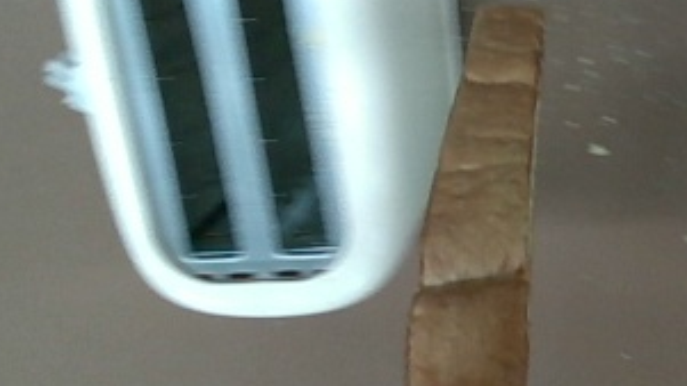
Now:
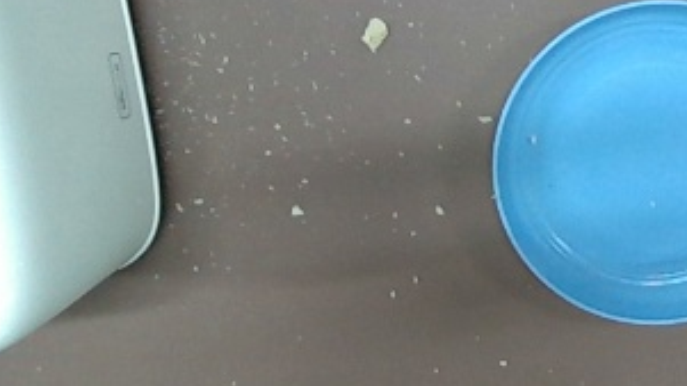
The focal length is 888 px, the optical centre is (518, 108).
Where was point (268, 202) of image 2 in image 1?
[566, 138]
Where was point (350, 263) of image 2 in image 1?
[648, 207]
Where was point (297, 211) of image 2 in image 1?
[596, 149]
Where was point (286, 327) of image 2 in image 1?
[574, 267]
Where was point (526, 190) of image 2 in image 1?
out of view
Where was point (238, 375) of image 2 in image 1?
hidden
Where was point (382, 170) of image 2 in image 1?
out of view
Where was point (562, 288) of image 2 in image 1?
out of view
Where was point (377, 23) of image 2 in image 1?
out of view
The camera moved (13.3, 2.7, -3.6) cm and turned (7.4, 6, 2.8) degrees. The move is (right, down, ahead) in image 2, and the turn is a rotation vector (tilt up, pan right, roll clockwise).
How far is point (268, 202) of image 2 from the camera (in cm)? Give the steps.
In image 1: (566, 138)
Lens distortion: small
With the camera's turn undone = (566, 138) rotated by (-7.4, -6, -2.8) degrees = (477, 254)
Parallax in x = 477 - 268 = 209 px
Pixels from centre = 477 - 518 = -41 px
Depth = (focal length * move right - pixels from centre * move ahead) / parallax = (888 * 13.3 - (-41) * (-3.6)) / 209 = (11810.4 - 147.6) / 209 = 11662.8 / 209 = 55.8 cm
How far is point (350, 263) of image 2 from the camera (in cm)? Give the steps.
In image 1: (648, 207)
Lens distortion: small
With the camera's turn undone = (648, 207) rotated by (-7.4, -6, -2.8) degrees = (563, 320)
Parallax in x = 563 - 350 = 213 px
Pixels from centre = 563 - 518 = 45 px
Depth = (focal length * move right - pixels from centre * move ahead) / parallax = (888 * 13.3 - 45 * (-3.6)) / 213 = (11810.4 - (-162)) / 213 = 11972.4 / 213 = 56.2 cm
